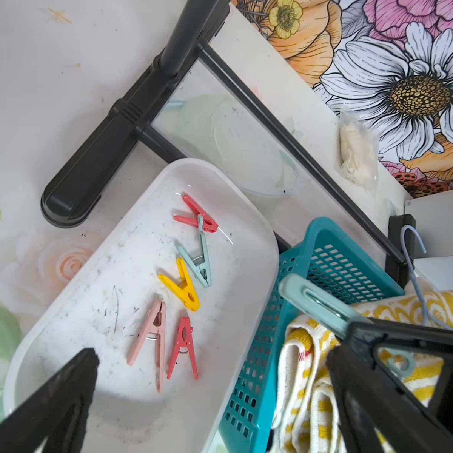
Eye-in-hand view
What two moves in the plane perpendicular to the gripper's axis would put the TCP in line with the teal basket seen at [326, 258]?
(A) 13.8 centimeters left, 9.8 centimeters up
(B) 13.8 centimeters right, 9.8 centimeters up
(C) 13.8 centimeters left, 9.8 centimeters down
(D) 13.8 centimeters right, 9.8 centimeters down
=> D
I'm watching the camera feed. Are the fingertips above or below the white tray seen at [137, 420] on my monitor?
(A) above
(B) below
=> A
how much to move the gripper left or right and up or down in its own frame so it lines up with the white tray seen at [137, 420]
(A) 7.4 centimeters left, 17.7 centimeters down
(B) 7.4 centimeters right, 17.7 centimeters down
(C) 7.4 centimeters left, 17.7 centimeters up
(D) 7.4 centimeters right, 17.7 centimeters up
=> A
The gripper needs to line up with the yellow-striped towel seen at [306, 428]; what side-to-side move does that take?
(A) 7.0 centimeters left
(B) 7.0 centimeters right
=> B
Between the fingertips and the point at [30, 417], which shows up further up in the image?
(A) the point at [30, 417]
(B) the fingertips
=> B
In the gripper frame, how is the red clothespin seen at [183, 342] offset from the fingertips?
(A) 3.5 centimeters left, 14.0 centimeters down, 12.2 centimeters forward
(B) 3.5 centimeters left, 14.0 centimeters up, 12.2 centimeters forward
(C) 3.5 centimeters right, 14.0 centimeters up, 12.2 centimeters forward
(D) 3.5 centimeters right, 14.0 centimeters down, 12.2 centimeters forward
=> A
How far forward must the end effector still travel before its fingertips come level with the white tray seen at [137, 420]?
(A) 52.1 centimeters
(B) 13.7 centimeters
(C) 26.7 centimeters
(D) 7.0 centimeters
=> D
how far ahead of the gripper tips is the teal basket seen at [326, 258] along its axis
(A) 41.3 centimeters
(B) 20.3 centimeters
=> B
